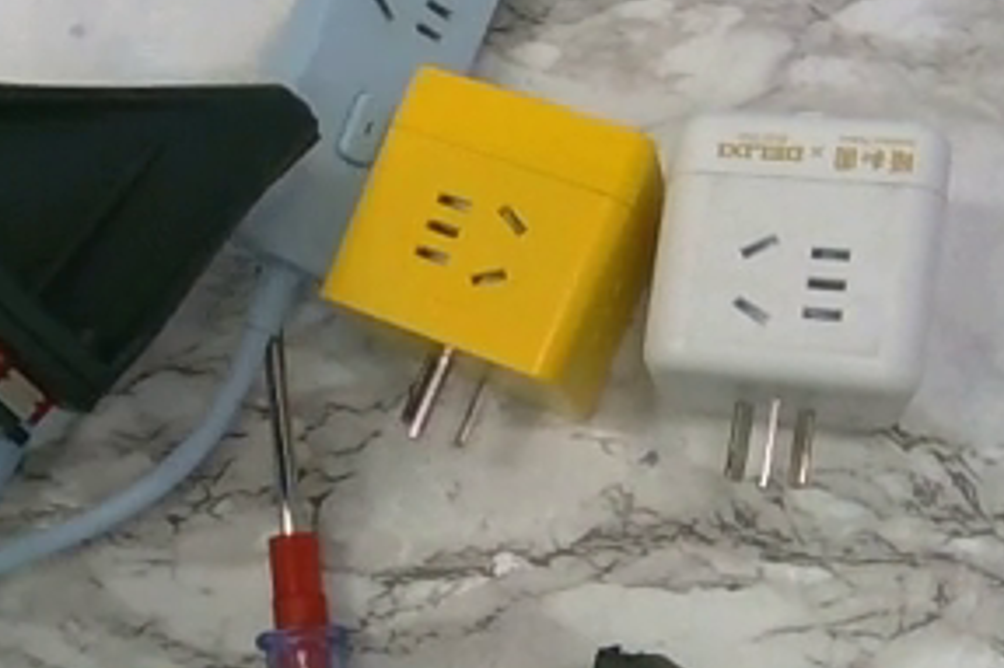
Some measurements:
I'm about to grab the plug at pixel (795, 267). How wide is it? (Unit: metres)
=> Around 0.055 metres.
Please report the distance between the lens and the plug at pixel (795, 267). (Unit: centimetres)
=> Around 28.4 centimetres.
